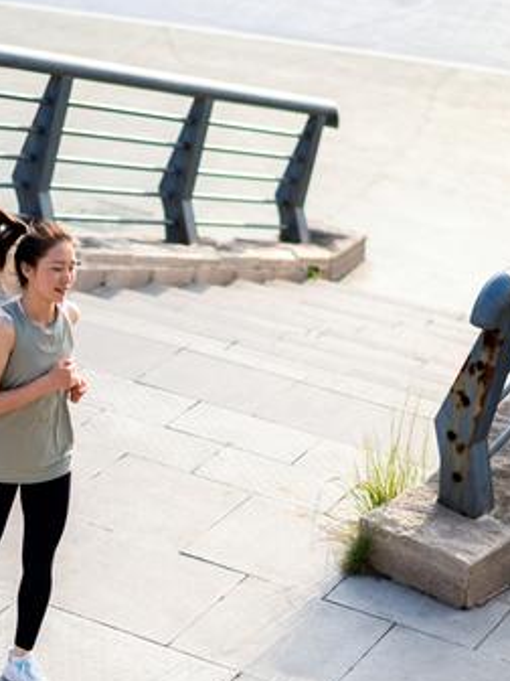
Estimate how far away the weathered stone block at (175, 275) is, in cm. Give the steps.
Opposite edges: (146, 275), (199, 277)
Real span ≈ 34.7 cm
Span in pixels = √((199 − 146)² + (277 − 275)²) = 53 px
Focal length ≈ 1710 px
Distance = focal length × real span / span in pixels = 1710 × 34.7 / 53 = 1119.6 cm
